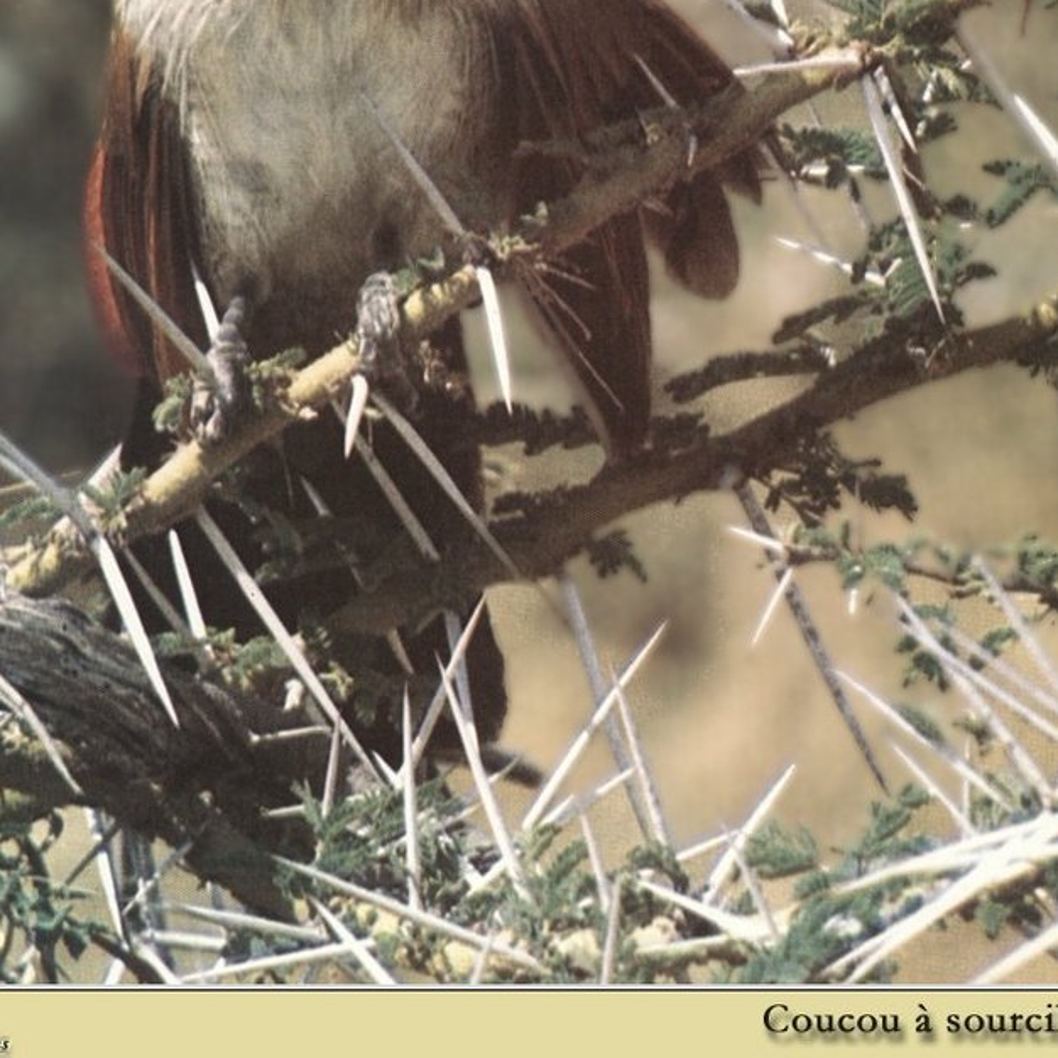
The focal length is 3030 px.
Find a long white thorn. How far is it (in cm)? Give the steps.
Location: (284, 641)
Opposite edges: (196, 512), (392, 783)
Size in the image = sqrt((392 - 196)^2 + (783 - 512)^2) = 334 px
True size: about 6.6 cm
Depth = focal length * true size / size in the image = 3030 * 6.6 / 334 = 59.9 cm
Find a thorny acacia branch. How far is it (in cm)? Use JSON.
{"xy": [616, 198], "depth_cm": 56.9}
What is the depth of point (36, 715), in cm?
57.0
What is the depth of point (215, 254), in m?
0.735
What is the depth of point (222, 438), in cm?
59.3
